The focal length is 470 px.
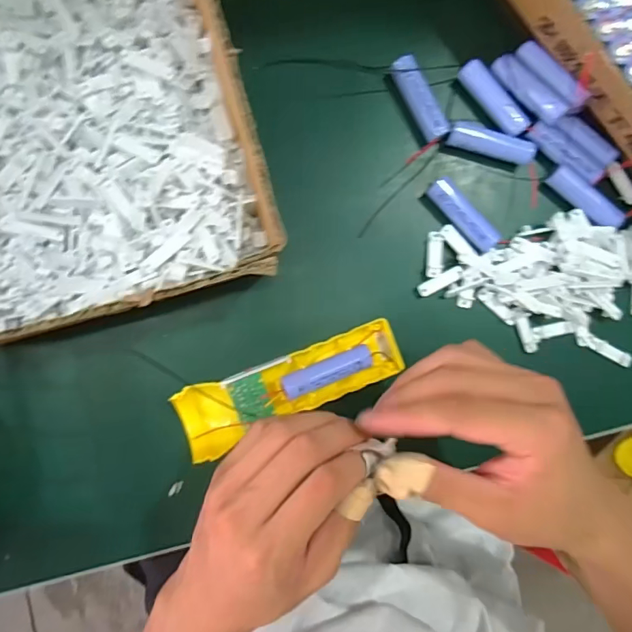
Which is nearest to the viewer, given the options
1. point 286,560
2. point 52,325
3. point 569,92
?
point 286,560

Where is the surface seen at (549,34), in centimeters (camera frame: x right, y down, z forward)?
(17.4, -21.0, 35.2)

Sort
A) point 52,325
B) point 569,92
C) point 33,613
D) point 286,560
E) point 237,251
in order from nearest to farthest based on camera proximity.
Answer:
point 286,560 < point 52,325 < point 237,251 < point 569,92 < point 33,613

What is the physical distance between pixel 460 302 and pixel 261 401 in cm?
17.2

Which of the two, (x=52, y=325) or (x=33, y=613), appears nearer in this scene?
(x=52, y=325)

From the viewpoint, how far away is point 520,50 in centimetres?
36.6

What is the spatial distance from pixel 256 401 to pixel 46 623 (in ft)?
3.417

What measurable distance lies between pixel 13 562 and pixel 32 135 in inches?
11.38

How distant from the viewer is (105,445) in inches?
13.58

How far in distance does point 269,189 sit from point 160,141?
0.105 meters

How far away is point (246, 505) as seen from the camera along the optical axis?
0.720 ft

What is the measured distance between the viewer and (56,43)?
318 millimetres

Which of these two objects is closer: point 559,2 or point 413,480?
point 413,480

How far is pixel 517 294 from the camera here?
1.199 ft

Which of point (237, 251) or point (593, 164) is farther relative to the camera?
point (593, 164)

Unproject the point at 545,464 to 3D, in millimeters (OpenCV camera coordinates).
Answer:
(105, 68, 216)

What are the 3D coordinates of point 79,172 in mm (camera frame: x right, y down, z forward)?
(-160, -97, 319)

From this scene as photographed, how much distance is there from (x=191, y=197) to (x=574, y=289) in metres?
0.296

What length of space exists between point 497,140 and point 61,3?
0.323m

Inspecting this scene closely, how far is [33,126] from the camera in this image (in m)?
0.310

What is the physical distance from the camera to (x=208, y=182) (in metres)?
0.314

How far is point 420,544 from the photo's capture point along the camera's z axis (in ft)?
1.454

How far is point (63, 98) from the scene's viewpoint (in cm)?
32.7
